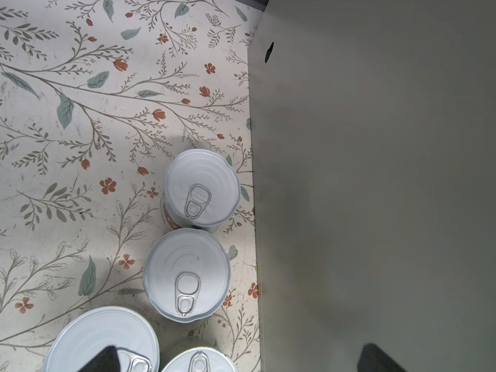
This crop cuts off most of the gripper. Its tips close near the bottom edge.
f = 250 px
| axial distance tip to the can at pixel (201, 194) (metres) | 0.161 |
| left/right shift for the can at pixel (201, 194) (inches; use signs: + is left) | 1.3 |
